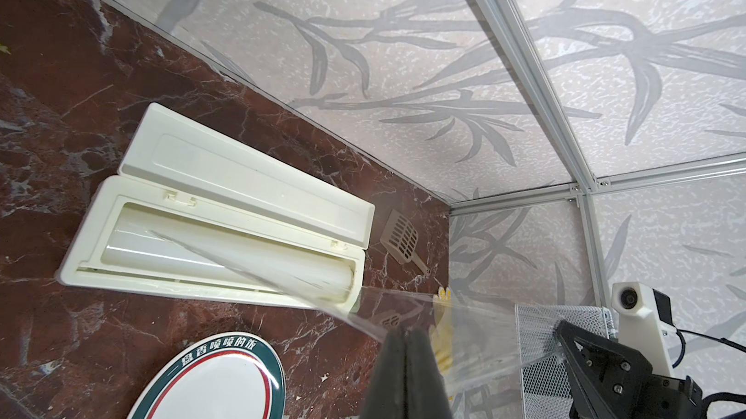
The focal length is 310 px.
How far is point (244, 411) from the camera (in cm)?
39.9
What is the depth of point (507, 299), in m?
0.83
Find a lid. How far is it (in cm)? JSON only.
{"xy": [179, 155], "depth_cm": 33.2}
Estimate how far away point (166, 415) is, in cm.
33.8
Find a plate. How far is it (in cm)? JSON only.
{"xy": [213, 400], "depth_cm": 37.5}
